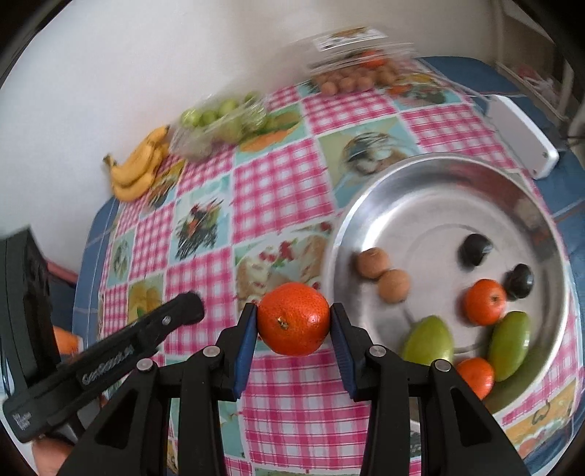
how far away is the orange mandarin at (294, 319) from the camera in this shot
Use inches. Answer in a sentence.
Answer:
The depth is 4.1 inches.
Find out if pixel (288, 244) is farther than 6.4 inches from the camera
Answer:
yes
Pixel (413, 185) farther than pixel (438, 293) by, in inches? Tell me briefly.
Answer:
About 1.0 inches further away.
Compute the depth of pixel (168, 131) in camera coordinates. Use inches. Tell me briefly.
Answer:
About 16.1 inches from the camera.
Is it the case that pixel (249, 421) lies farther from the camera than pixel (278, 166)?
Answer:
no
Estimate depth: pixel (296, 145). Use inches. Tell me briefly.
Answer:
11.0 inches.
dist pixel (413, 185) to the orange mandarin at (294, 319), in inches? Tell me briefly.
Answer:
Roughly 6.6 inches.
